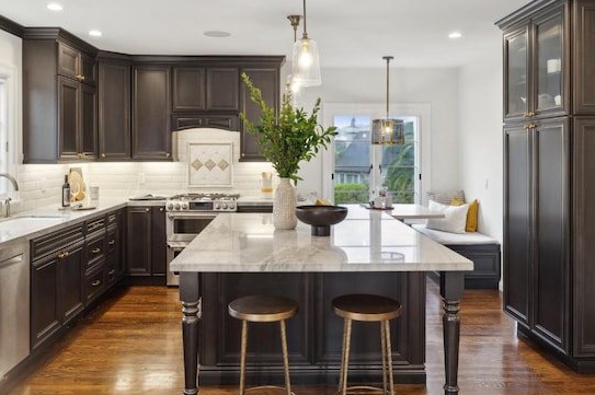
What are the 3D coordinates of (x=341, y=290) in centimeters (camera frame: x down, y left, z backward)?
(59, -28, -332)

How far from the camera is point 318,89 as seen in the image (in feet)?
22.9

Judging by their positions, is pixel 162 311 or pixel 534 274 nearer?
pixel 534 274

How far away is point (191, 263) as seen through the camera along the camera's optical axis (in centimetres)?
248

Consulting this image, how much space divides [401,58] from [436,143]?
140cm

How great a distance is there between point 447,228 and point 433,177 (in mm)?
1096

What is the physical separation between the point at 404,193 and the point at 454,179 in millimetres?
696

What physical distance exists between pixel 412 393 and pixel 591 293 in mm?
1443

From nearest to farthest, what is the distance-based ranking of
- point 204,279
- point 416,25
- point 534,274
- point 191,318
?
point 191,318 < point 204,279 < point 534,274 < point 416,25

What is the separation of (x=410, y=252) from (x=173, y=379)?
184 cm

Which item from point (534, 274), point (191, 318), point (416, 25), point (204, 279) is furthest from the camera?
point (416, 25)

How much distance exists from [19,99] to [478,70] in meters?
5.16

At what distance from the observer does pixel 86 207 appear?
523cm

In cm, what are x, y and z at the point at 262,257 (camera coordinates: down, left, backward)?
(30, 17, -258)

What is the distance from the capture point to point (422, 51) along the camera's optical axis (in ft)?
19.7

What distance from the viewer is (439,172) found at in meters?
7.18

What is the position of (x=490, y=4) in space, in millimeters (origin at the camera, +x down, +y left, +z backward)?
(-1545, -1544, -4149)

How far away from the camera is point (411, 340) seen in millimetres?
3344

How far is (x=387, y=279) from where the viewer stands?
3313 millimetres

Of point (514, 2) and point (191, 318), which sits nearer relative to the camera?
point (191, 318)

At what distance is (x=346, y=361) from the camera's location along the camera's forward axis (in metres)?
2.75

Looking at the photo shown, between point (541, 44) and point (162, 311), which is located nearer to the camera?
point (541, 44)

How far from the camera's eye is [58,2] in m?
4.01
